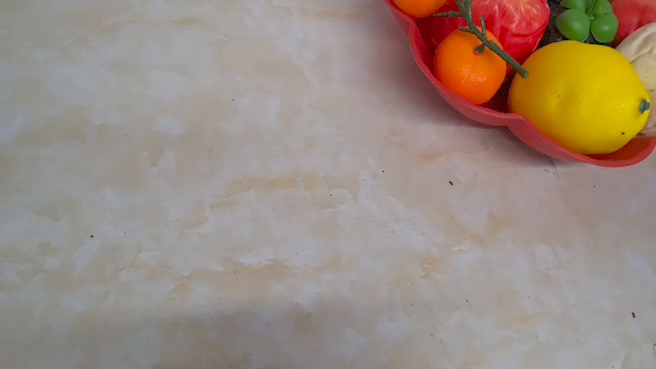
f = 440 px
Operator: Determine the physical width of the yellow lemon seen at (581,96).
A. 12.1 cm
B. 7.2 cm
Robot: B
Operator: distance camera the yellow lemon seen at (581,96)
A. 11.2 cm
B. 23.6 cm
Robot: B
